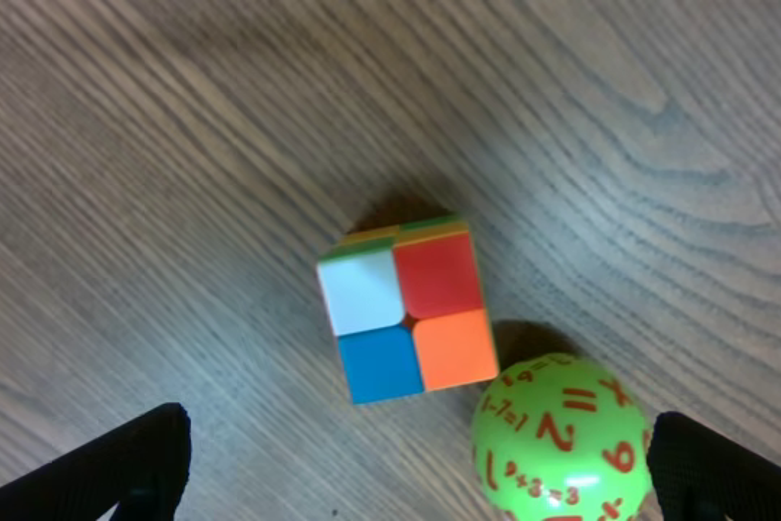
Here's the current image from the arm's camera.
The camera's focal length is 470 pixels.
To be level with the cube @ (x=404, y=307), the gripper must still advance 56 mm.
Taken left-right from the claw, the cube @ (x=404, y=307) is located 6 mm left.
